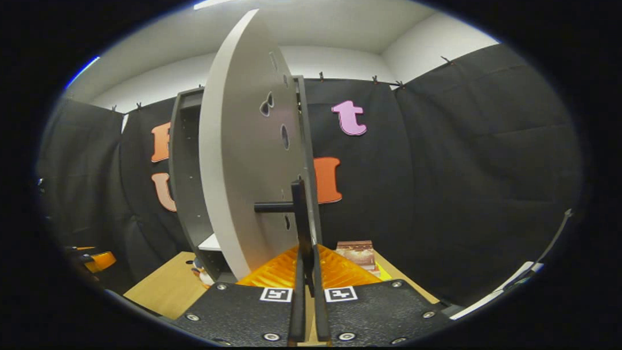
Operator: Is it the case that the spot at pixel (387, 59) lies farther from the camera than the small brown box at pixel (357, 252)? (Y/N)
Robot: Y
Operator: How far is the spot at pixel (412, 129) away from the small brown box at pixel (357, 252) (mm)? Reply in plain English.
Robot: Straight-line distance, the spot at pixel (412, 129) to the small brown box at pixel (357, 252): 974 mm.
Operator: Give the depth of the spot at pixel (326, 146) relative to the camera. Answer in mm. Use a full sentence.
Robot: The estimated depth of the spot at pixel (326, 146) from the camera is 1070 mm.
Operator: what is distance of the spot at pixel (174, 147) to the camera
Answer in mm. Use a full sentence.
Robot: The distance between the camera and the spot at pixel (174, 147) comes out to 450 mm.
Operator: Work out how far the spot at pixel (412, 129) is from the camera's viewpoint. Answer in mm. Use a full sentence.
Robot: The camera is separated from the spot at pixel (412, 129) by 1097 mm.
